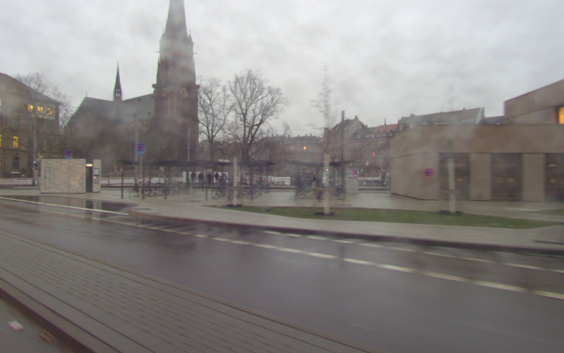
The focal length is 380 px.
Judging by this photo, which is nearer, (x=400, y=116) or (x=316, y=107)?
(x=316, y=107)

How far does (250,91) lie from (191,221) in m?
58.6

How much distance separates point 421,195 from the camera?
2414 centimetres

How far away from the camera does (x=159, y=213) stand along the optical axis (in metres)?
14.8

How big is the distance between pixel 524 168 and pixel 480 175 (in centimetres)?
257

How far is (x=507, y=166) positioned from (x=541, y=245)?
58.3ft

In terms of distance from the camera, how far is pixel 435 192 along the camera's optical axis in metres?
23.8

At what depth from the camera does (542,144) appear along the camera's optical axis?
2345 cm

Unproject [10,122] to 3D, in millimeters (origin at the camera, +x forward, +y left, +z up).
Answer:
(72911, 53894, 10458)

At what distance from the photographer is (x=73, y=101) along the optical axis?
73520mm

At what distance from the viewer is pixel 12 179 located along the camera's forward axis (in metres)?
68.9

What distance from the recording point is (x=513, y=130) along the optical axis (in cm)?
2358

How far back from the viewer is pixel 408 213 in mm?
18807

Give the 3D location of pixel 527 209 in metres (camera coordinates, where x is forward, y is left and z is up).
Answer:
(19.54, -12.05, -1.57)

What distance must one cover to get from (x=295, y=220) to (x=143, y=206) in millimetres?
8849

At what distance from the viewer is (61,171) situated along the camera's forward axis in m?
30.2

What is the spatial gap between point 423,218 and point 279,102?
5879 centimetres

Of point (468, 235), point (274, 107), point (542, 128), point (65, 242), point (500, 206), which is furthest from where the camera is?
point (274, 107)

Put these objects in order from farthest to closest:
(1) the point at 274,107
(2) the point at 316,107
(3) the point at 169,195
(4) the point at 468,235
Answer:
1. (1) the point at 274,107
2. (3) the point at 169,195
3. (2) the point at 316,107
4. (4) the point at 468,235

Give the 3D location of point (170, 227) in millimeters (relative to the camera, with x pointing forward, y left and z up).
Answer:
(11226, 3317, -1471)

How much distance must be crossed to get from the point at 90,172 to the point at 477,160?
2907 centimetres

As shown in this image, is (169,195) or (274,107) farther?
(274,107)

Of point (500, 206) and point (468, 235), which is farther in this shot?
point (500, 206)
